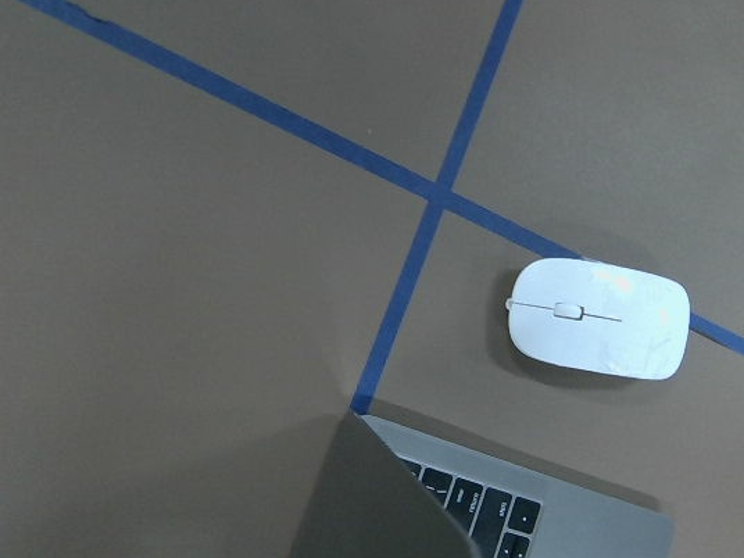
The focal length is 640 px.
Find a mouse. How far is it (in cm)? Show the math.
Location: (580, 313)
Opposite edges: (587, 369), (606, 264)
Apparent span = sqrt((606 - 587)**2 + (369 - 264)**2) = 107 px
True span ~ 5.6 cm
Distance from the camera = focal length * true span / apparent span = 640 * 5.6 / 107 = 33.5 cm
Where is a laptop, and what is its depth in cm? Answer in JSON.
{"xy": [522, 551], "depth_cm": 33.2}
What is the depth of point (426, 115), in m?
0.333
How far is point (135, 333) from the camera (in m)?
0.290
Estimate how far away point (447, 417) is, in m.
0.336
